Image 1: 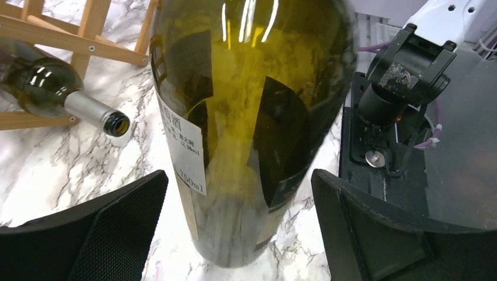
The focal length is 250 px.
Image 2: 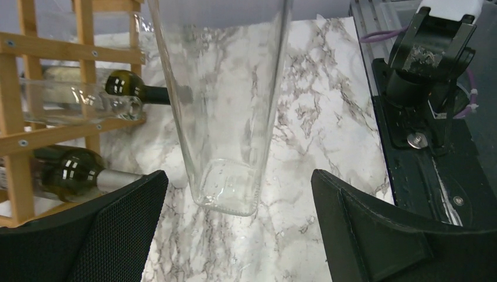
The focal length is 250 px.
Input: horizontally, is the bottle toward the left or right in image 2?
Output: left
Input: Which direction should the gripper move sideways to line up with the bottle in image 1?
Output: left
